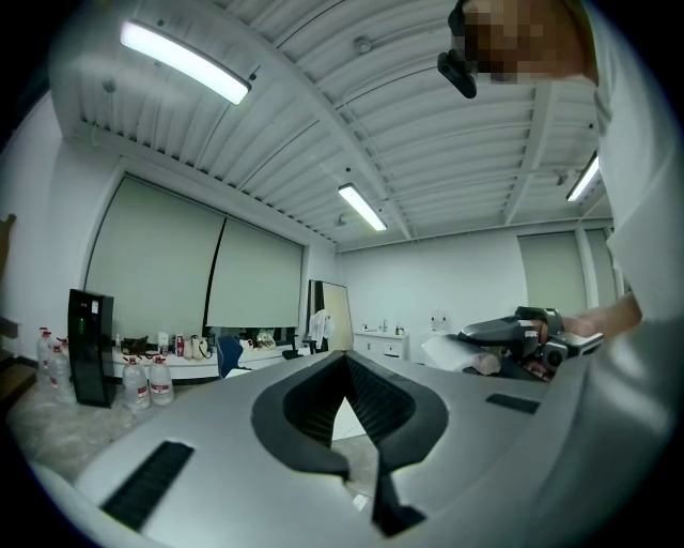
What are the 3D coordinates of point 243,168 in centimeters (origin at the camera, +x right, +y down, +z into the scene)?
(-143.5, -151.8, 187.0)

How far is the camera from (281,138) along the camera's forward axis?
4.812 feet

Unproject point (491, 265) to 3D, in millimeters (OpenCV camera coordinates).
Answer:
(2928, -155, 2530)

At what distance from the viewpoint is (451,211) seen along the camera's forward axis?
8.538 ft

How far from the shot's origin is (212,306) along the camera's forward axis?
214.6 centimetres

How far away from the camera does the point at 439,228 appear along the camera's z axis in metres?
3.110

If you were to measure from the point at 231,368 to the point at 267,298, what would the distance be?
1.663 m

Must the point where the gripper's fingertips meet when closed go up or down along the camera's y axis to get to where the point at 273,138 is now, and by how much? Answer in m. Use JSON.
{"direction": "up", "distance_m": 1.614}

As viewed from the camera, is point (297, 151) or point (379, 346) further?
point (379, 346)

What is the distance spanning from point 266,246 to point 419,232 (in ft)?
10.811

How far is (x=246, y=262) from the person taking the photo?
2713mm

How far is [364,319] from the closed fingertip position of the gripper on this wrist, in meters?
3.886

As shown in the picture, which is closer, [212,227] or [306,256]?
[212,227]

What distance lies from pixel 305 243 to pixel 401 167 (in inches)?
102.93

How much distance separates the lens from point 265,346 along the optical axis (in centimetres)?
275.8

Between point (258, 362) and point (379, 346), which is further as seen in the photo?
point (379, 346)

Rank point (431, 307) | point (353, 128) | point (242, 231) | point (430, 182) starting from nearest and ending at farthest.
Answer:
1. point (353, 128)
2. point (430, 182)
3. point (242, 231)
4. point (431, 307)

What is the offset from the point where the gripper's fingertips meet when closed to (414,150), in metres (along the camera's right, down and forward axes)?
(0.839, -1.521, 1.443)

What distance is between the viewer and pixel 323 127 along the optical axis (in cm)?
136.6

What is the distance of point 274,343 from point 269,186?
288.1cm

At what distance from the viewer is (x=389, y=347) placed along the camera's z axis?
2958mm

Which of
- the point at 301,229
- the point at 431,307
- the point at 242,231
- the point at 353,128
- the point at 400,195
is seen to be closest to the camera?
the point at 353,128

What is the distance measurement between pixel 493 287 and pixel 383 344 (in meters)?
2.454

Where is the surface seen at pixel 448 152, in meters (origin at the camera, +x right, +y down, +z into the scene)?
(1.270, -1.461, 1.467)

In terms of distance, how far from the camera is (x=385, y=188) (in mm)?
2043

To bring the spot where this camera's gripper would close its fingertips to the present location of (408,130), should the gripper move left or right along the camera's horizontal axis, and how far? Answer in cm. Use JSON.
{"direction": "right", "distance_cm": 69.2}

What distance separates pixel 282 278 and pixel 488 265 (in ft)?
14.005
